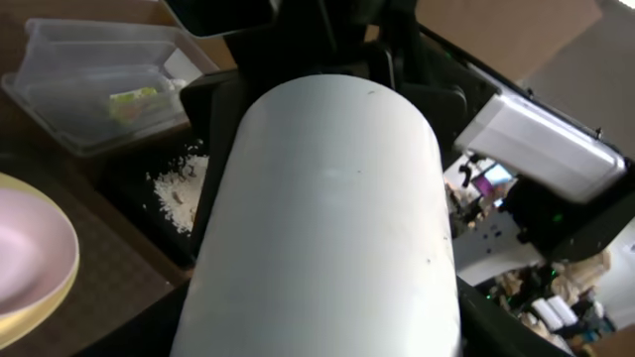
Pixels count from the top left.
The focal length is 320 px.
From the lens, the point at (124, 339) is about 7.3 cm away.
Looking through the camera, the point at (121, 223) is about 40.7 cm away.
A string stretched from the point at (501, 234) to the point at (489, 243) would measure 1.6 cm.
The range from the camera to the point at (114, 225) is 40.0 cm.
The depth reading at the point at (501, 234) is 36.6 cm.
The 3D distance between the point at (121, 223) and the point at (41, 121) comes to 16.9 cm.
